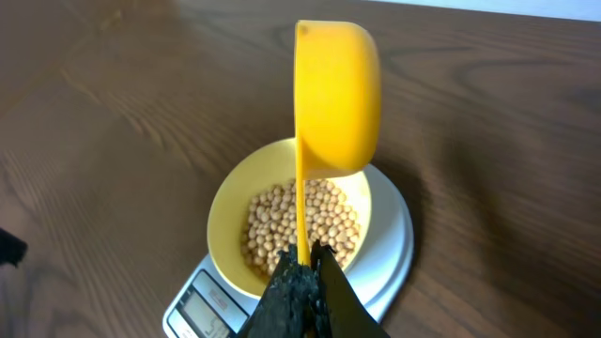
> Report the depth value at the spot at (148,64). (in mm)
The depth is 564 mm.
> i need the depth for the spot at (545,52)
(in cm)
30.6 cm from the camera.
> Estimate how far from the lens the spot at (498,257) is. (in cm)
22.5 cm.
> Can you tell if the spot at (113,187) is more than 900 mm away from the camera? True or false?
False
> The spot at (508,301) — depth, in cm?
Roughly 21.0 cm from the viewpoint.
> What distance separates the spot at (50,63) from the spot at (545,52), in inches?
Best guess: 36.1 in.
